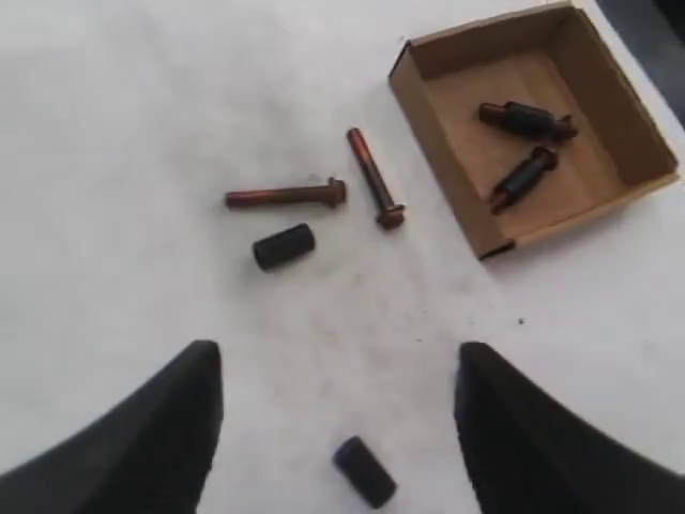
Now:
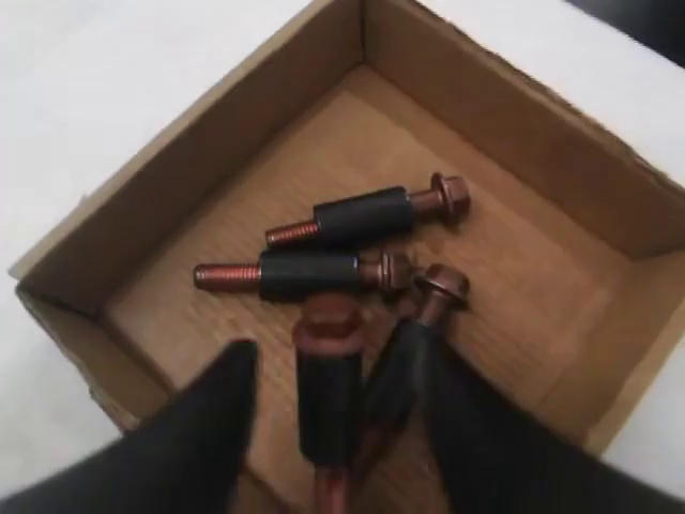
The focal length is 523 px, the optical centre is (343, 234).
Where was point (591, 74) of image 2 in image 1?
out of view
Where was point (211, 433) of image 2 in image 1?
on the gripper
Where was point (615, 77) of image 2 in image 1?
out of view
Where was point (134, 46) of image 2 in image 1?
out of view
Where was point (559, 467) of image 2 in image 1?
on the gripper
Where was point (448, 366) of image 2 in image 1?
on the gripper
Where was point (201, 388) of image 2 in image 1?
on the gripper
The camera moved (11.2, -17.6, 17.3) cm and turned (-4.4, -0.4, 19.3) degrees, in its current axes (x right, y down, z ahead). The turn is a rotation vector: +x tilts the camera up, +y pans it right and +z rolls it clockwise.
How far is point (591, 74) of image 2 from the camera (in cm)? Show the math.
In image 1: out of view, so can't triangulate
Depth by eye ≈ 23.4 cm
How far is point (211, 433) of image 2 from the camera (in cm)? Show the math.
In image 1: it moves with the camera, so can't triangulate
Depth by eye ≈ 9.3 cm
